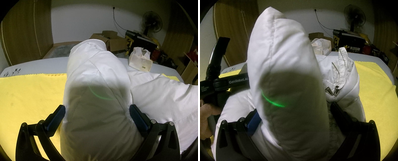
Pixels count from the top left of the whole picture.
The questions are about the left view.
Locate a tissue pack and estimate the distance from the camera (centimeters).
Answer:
(140, 60), 24.6 centimeters

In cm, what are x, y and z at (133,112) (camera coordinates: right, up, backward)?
(4.9, -4.0, -8.9)

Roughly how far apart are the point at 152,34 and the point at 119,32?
69.4cm

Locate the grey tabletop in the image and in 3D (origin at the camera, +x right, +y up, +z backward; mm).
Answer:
[37, 63], at (-250, 79, -238)

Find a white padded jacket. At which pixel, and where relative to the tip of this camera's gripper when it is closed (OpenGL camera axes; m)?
(99,76), offset (0.003, 0.043, 0.016)

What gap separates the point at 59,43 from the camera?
3.573 ft

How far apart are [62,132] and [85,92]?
0.069 meters

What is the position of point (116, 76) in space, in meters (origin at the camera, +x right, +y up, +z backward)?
(0.031, 0.009, -0.123)

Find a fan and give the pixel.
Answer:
[152,22]

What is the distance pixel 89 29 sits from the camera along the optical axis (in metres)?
1.019

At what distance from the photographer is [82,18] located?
858 millimetres

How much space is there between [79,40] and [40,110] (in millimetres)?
1287

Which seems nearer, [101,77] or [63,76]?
[101,77]

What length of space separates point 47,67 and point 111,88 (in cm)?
23.1

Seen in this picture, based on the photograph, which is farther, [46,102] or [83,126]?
[46,102]

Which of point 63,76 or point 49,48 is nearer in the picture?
point 63,76

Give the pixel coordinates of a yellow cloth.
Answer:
(31, 92)

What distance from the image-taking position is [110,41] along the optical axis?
77.0 centimetres

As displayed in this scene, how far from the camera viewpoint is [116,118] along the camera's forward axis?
90 millimetres

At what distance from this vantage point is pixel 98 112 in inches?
3.61

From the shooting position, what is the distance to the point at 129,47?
39.58 inches

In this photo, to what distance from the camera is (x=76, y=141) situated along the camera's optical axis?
0.066 m
